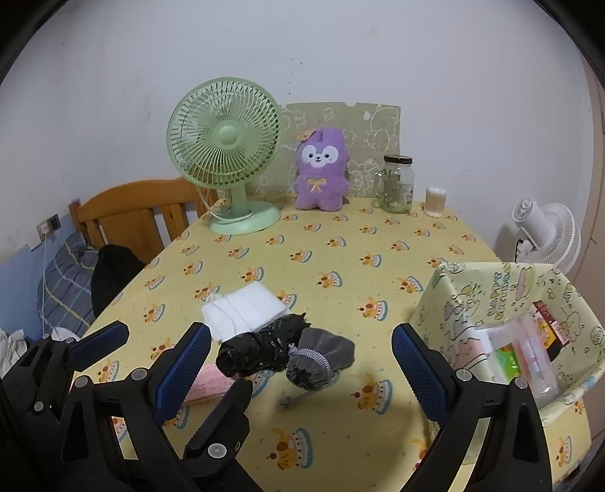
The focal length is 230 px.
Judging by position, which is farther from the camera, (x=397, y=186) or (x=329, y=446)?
(x=397, y=186)

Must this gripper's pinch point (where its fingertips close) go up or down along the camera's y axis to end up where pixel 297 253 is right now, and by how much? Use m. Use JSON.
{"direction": "up", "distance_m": 0.049}

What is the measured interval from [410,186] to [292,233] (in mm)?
309

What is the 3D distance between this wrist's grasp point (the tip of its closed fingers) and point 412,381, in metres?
0.07

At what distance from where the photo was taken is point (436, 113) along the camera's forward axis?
0.47 meters

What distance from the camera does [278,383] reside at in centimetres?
19.7

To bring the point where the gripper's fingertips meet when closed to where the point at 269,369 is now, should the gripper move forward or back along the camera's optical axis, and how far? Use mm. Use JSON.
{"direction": "forward", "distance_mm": 80}

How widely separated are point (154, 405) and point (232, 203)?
511mm

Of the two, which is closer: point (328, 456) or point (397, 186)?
point (328, 456)

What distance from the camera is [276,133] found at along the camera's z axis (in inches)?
15.54

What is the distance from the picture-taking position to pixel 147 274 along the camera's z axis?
14.51 inches

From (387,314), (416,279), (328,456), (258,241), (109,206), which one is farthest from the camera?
(109,206)

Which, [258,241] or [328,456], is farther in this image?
[258,241]

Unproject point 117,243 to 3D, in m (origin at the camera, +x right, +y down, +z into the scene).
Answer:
(-0.852, -0.080, 0.831)

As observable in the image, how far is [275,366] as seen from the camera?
20.2cm

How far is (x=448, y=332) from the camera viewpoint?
0.14 m

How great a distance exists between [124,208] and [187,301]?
74.3 centimetres

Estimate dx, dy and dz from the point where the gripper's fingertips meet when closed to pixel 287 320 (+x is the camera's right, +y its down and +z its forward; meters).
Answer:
(-0.015, 0.024, 0.101)

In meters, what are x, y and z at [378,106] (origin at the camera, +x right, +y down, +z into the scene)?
(0.207, -0.413, 0.500)

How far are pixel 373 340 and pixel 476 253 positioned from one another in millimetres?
309

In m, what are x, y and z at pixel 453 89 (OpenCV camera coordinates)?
(0.432, -0.486, 0.417)

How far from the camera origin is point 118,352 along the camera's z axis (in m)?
0.22

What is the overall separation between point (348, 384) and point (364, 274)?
0.18 metres

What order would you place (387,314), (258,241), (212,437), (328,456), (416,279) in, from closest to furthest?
(212,437) → (328,456) → (387,314) → (416,279) → (258,241)

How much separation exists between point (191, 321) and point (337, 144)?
1.646 feet

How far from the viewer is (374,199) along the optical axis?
625mm

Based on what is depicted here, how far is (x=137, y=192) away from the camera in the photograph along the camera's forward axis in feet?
2.24
